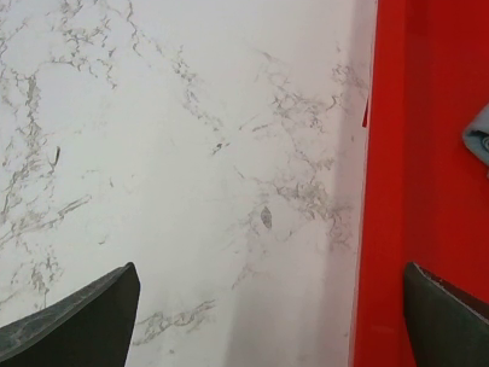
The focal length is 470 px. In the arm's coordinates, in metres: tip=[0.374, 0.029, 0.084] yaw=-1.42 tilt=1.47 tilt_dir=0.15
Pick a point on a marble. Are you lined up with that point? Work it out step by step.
Marble: pixel (116, 93)
Going straight down, the gripper lands at: (264, 357)
Error right in the picture ≈ -0.093 m
Error up in the picture ≈ 0.165 m
Picture right, in the arm's axes = (cos(yaw), sin(yaw)) = (cos(-1.42), sin(-1.42)) = (0.150, -0.989)
Picture up, in the arm's axes = (-sin(yaw), cos(yaw)) = (0.989, 0.150)
Move = error right × picture right + error up × picture up = -0.093 × (0.150, -0.989) + 0.165 × (0.989, 0.150) = (0.149, 0.117) m
New position = tip + move = (0.374, 0.029) + (0.149, 0.117) = (0.523, 0.146) m
Length of the move = √(0.149² + 0.117²) = 0.189 m
Lined up (within 0.02 m)? 0.189 ≥ 0.02, so no
